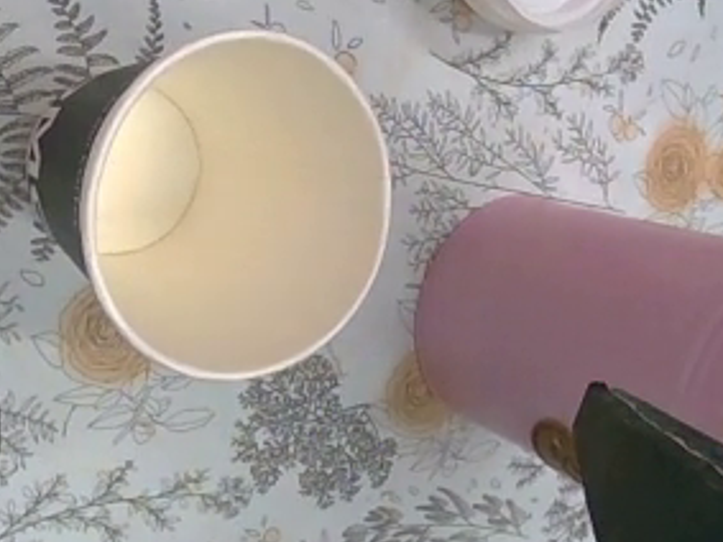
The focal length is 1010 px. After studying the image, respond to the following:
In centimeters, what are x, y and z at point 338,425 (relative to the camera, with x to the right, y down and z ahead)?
(-1.0, 6.5, 42.0)

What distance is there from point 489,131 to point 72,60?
182 mm

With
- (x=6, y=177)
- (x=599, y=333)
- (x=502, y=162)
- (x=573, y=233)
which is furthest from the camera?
(x=502, y=162)

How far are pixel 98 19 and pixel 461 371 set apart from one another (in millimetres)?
196

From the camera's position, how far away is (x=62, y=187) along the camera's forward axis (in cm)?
26.3

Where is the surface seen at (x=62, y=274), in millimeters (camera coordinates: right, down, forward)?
(-104, 1, 343)

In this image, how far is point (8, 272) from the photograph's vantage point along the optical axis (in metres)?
0.33

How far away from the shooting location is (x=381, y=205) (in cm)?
27.6

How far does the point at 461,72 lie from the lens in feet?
1.37

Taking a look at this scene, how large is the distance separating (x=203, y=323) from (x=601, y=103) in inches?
9.92

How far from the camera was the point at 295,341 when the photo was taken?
0.28m

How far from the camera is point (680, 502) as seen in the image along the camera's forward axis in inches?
4.46

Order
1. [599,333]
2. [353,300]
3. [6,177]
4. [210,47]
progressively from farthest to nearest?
[599,333] → [6,177] → [353,300] → [210,47]

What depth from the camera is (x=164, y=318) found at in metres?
0.29

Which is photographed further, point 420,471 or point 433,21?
point 420,471

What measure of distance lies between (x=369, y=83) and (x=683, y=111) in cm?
18.2

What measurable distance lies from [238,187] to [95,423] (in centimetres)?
10.3

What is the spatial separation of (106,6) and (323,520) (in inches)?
8.92

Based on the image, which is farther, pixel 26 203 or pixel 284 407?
pixel 284 407

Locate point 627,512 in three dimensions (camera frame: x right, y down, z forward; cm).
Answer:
(3.4, 3.1, 13.1)

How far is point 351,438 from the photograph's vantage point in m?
0.42

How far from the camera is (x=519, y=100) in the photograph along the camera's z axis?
1.438 ft

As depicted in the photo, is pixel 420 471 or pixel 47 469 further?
pixel 420 471
